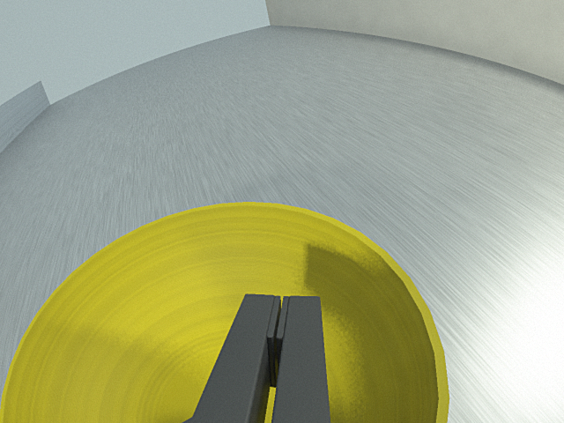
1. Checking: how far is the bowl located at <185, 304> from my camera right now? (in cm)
17.0
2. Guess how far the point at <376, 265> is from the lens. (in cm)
12.0
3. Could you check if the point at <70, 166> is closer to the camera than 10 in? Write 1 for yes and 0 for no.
0
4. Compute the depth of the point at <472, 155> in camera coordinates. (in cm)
25.5
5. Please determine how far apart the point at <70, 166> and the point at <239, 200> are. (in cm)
34.5
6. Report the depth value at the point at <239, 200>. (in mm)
268
